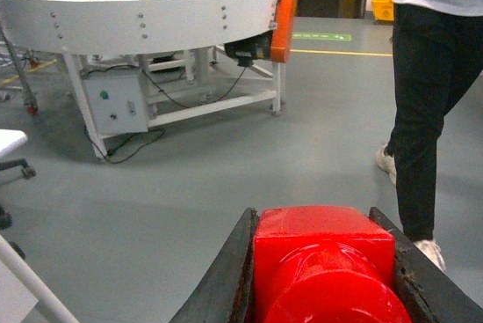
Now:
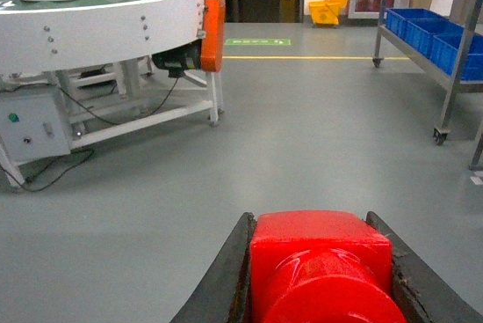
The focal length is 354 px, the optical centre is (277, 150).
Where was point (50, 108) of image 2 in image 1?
[134, 88]
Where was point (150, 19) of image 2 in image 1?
[229, 10]
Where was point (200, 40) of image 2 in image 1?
[271, 32]
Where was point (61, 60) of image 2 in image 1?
[149, 44]
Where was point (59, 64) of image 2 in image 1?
[147, 48]
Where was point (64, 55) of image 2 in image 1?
[152, 39]
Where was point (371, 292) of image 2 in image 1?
on the gripper
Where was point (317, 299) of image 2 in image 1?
on the gripper
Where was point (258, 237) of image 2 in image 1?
on the gripper
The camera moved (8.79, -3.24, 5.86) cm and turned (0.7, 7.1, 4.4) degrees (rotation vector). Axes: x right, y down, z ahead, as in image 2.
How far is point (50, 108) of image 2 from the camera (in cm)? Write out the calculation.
Same point in image 1: (134, 88)
Lens distortion: small
Without the rotation = (134, 88) rotated by (-0.7, -7.1, -4.4) degrees = (76, 102)
Disparity in x = 76 − 50 = 26 px
Pixels from centre = 76 − 277 = -201 px
Depth = (focal length × move right − pixels from centre × move ahead) / disparity = (354 × 8.79 − (-201) × 5.86) / 26 = (3111.66 − (-1177.86)) / 26 = 4289.52 / 26 = 165.0 cm
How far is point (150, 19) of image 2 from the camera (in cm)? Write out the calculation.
Same point in image 1: (229, 10)
Lens distortion: small
Without the rotation = (229, 10) rotated by (-0.7, -7.1, -4.4) degrees = (173, 17)
Disparity in x = 173 − 150 = 23 px
Pixels from centre = 173 − 277 = -104 px
Depth = (focal length × move right − pixels from centre × move ahead) / disparity = (354 × 8.79 − (-104) × 5.86) / 23 = (3111.66 − (-609.44)) / 23 = 3721.1 / 23 = 161.8 cm
